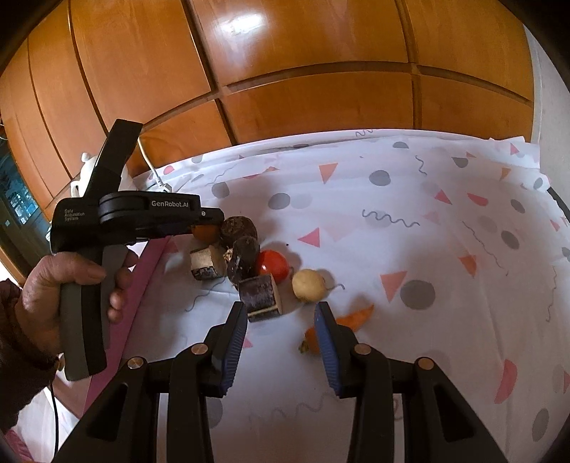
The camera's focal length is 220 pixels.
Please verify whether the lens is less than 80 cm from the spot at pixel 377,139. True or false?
true
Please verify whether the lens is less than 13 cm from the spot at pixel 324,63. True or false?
false
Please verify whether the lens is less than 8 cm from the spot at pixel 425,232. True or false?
false
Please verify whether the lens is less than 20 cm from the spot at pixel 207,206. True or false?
false
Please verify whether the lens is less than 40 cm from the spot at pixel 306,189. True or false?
true
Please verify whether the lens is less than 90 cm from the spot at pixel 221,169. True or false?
true
